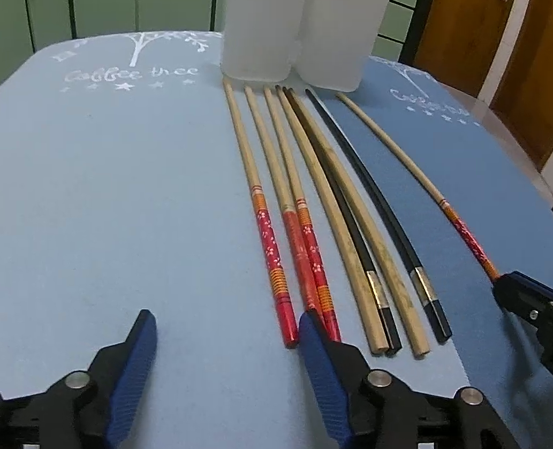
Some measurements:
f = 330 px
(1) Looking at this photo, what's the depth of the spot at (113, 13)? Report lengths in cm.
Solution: 151.0 cm
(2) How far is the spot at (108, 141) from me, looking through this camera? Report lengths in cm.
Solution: 19.0 cm
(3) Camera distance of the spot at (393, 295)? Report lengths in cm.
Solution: 15.1 cm
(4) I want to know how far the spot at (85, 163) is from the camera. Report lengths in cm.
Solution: 17.3 cm
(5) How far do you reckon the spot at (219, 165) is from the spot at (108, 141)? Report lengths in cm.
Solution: 7.7 cm
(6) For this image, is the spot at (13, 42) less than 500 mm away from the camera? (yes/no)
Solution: no
